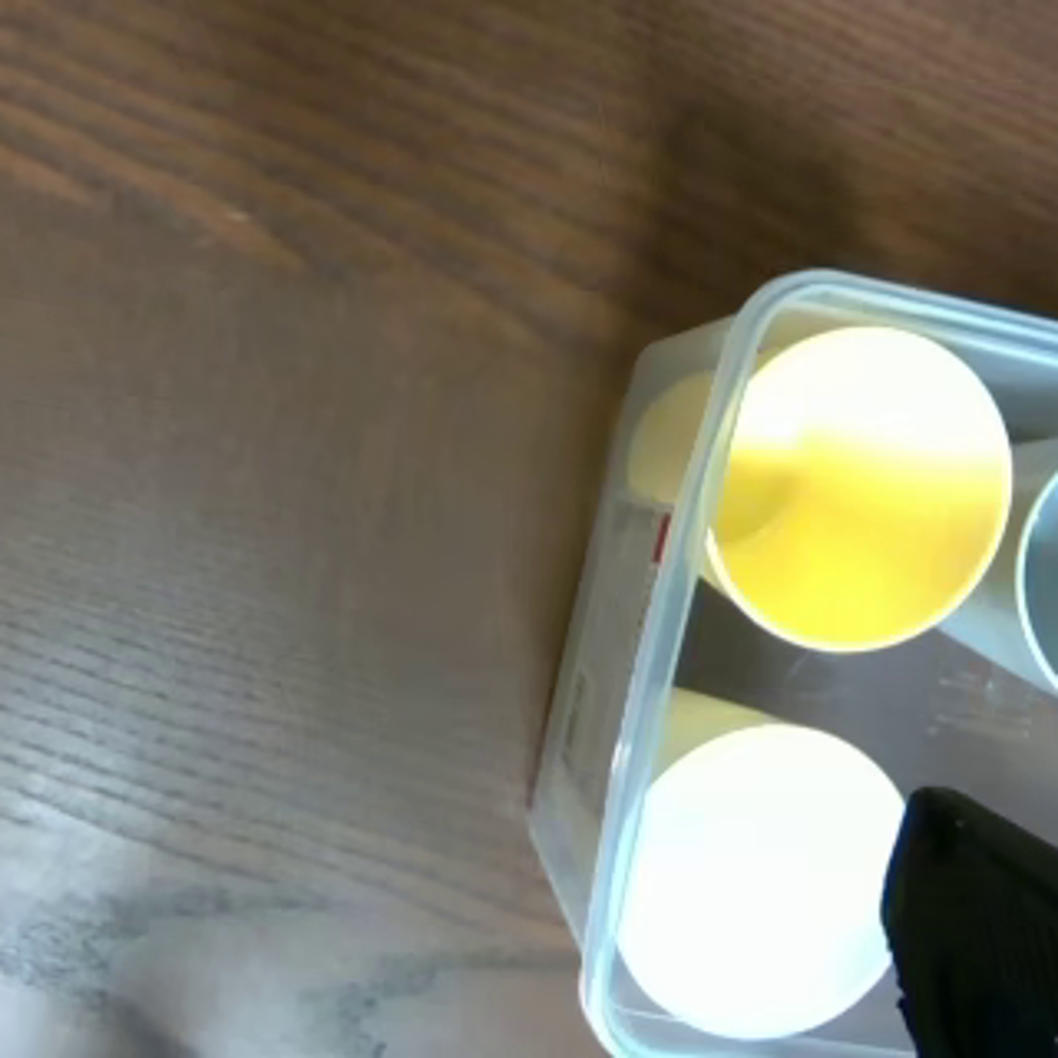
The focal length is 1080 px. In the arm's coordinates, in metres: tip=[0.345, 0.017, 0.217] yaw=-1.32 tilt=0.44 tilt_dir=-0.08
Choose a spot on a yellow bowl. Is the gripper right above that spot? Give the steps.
Yellow bowl: at (867, 467)
Spot straight below the gripper: (277, 547)
Error right in the picture ≈ 0.158 m
Error up in the picture ≈ 0.027 m
Picture right, in the arm's axes = (cos(yaw), sin(yaw)) = (cos(-1.32), sin(-1.32)) = (0.248, -0.969)
Picture up, in the arm's axes = (-sin(yaw), cos(yaw)) = (0.969, 0.248)
Move = error right * picture right + error up * picture up = 0.158 * (0.248, -0.969) + 0.027 * (0.969, 0.248) = (0.065, -0.146) m
New position = tip + move = (0.345, 0.017) + (0.065, -0.146) = (0.410, -0.129) m
Length of the move = sqrt(0.065^2 + (-0.146)^2) = 0.160 m
Lined up (within 0.02 m)? 0.160 >= 0.02, so no
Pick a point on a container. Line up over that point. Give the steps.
Container: at (940, 715)
Spot straight below the gripper: (277, 547)
Error right in the picture ≈ 0.217 m
Error up in the picture ≈ -0.057 m
Picture right, in the arm's axes = (cos(yaw), sin(yaw)) = (cos(-1.32), sin(-1.32)) = (0.248, -0.969)
Picture up, in the arm's axes = (-sin(yaw), cos(yaw)) = (0.969, 0.248)
Move = error right * picture right + error up * picture up = 0.217 * (0.248, -0.969) + (-0.057) * (0.969, 0.248) = (-0.001, -0.224) m
New position = tip + move = (0.345, 0.017) + (-0.001, -0.224) = (0.344, -0.207) m
Length of the move = sqrt((-0.001)^2 + (-0.224)^2) = 0.224 m
Lined up before the move (within 0.02 m)? 0.224 >= 0.02, so no
